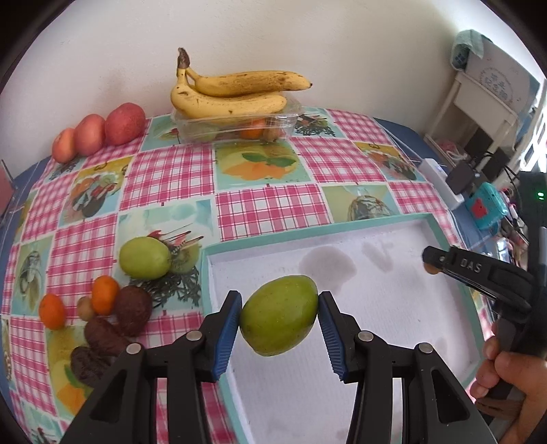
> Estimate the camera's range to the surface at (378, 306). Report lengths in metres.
roughly 0.187 metres
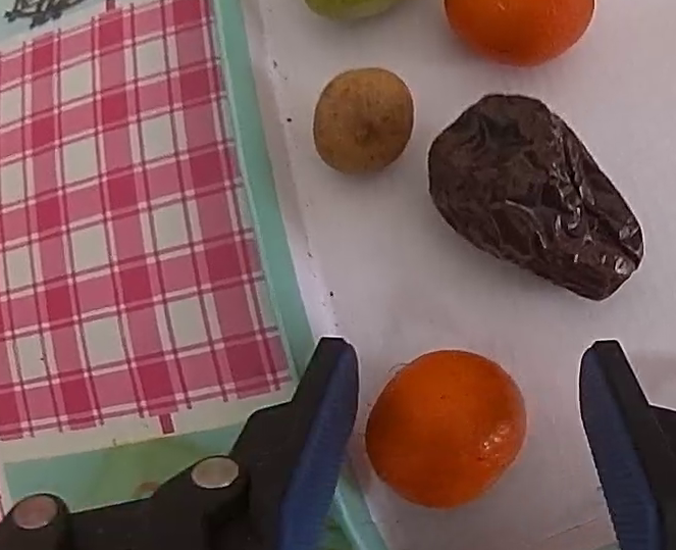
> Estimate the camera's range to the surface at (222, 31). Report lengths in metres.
roughly 0.142 metres
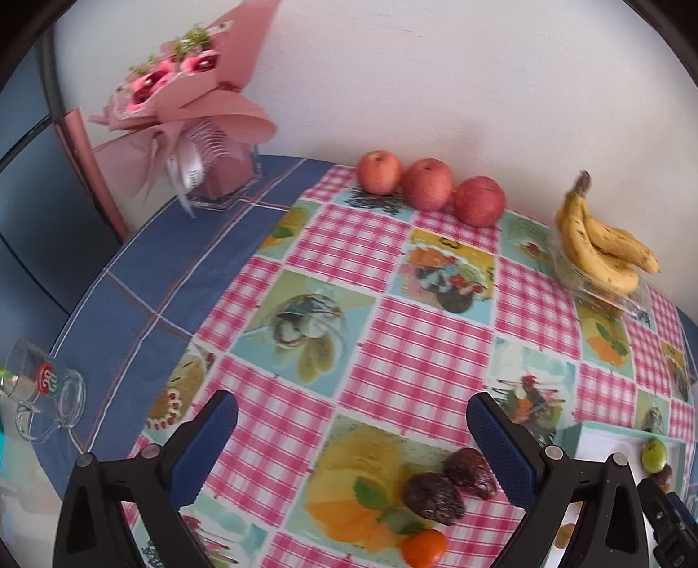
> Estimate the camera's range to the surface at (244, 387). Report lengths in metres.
roughly 0.230 metres
